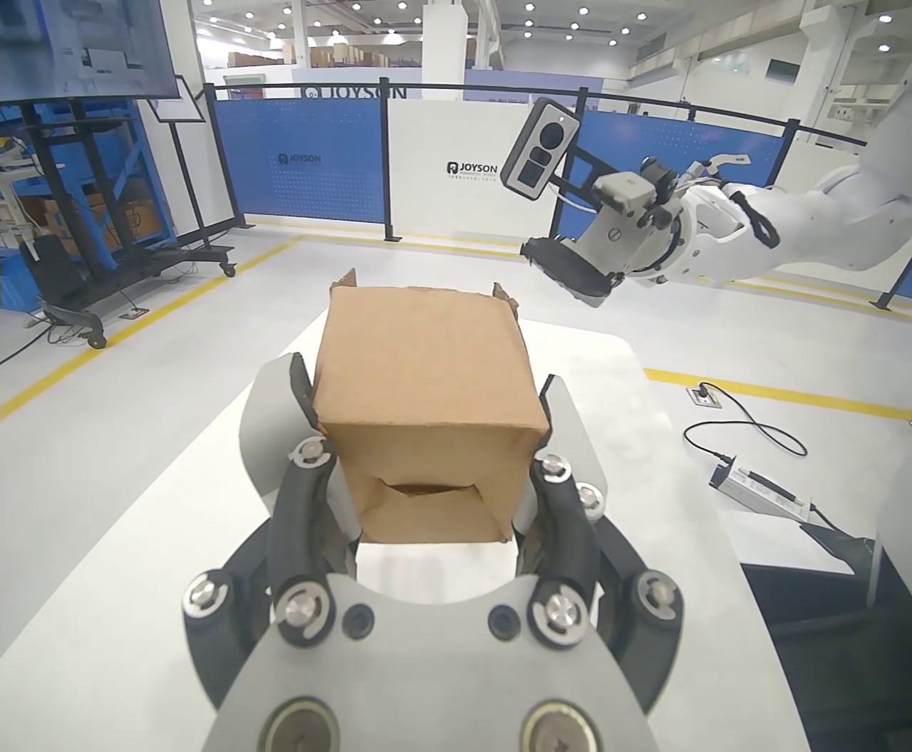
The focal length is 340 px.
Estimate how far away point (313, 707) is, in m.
0.046
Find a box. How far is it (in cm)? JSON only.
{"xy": [429, 408], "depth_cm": 9.5}
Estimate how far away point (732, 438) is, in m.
1.320
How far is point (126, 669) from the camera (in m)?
0.211
